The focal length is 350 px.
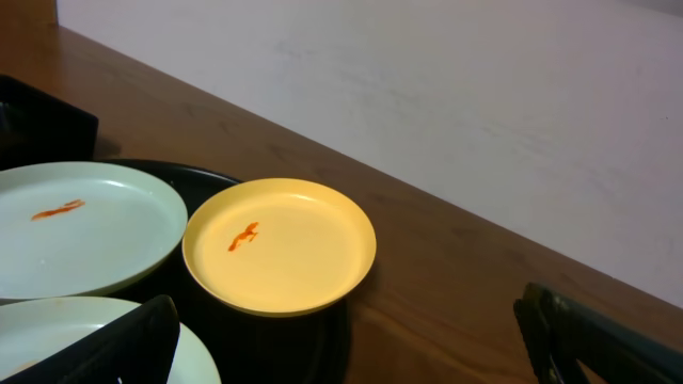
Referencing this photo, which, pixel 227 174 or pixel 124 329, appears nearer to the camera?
pixel 124 329

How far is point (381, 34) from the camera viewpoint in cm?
53.9

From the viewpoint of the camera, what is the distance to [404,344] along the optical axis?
12.47 inches

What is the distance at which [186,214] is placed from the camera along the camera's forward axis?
1.145ft

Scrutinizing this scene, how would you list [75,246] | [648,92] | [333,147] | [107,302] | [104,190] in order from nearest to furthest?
[107,302], [75,246], [104,190], [648,92], [333,147]

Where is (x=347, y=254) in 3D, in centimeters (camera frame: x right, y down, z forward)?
(0.9, 6.5, 35.3)

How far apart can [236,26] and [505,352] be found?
2.139 ft

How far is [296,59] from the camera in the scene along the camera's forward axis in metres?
0.610

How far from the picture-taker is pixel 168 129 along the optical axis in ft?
1.749

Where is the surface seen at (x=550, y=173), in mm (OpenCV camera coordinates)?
(320, -26, 520)

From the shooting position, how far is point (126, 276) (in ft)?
0.888

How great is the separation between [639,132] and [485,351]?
0.371 meters

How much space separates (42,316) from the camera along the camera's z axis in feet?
0.745

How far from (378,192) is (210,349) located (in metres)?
0.362

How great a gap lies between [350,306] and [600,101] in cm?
43.3

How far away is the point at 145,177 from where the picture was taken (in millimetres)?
382

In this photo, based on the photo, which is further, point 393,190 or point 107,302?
point 393,190

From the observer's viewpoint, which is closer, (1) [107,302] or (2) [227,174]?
(1) [107,302]

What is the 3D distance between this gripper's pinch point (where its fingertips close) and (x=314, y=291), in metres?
0.227

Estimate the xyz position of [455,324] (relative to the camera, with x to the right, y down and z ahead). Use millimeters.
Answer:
(121, 139, 358)

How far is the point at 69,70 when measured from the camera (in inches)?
24.07

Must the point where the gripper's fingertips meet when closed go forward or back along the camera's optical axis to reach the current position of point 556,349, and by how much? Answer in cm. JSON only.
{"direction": "back", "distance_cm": 1.9}

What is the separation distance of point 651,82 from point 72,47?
1.006 metres

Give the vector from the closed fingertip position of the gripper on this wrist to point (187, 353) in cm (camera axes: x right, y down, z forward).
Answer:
(-10.1, 7.5, 13.6)

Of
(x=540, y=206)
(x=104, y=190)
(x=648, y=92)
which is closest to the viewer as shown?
(x=104, y=190)

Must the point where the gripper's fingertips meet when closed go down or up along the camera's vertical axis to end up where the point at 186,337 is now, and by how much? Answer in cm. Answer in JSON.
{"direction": "down", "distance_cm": 6.6}

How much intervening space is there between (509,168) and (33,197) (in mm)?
601
